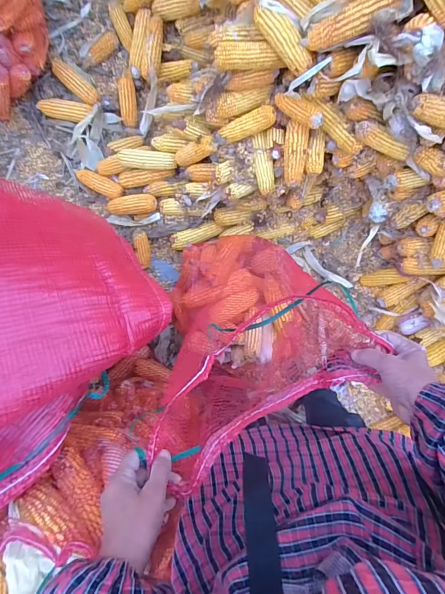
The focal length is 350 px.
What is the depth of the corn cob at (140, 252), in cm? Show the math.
Edge pixels: (138, 232), (147, 269)
Physical size ≈ 11.8 cm
Size in the image = √((147 − 138)² + (269 − 232)²) = 38 px
Depth = focal length × physical size ÷ size in the image = 350 × 11.8 ÷ 38 = 108.7 cm
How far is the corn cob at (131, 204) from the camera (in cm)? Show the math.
Edge pixels: (106, 206), (157, 203)
Physical size ≈ 14.9 cm
Size in the image = √((157 − 106)² + (206 − 203)²) = 51 px
Depth = focal length × physical size ÷ size in the image = 350 × 14.9 ÷ 51 = 102.3 cm
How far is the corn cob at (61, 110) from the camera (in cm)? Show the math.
Edge pixels: (36, 103), (90, 113)
Physical size ≈ 15.4 cm
Size in the image = √((90 − 36)² + (113 − 103)²) = 55 px
Depth = focal length × physical size ÷ size in the image = 350 × 15.4 ÷ 55 = 98.0 cm
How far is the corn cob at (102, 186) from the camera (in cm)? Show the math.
Edge pixels: (76, 171), (122, 195)
Physical size ≈ 15.5 cm
Size in the image = √((122 − 76)² + (195 − 171)²) = 52 px
Depth = focal length × physical size ÷ size in the image = 350 × 15.5 ÷ 52 = 104.3 cm
